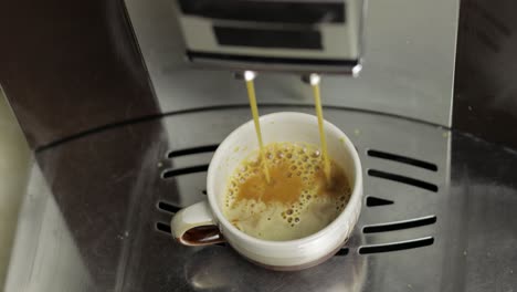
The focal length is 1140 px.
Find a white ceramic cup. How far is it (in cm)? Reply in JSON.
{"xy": [260, 249], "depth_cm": 57.2}
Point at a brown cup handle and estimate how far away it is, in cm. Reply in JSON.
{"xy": [196, 226], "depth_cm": 59.4}
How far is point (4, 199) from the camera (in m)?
0.672
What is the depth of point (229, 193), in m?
0.618
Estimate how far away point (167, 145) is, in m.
0.660
